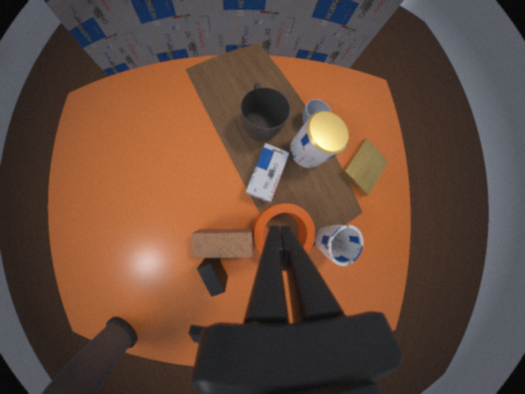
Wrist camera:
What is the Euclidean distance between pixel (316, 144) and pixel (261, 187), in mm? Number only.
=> 116
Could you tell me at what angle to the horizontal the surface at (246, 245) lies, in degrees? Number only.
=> 0
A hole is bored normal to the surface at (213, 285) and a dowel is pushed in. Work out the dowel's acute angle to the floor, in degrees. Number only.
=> 90
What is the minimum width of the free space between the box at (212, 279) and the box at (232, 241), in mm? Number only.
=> 5
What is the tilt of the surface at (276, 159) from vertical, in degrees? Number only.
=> 90
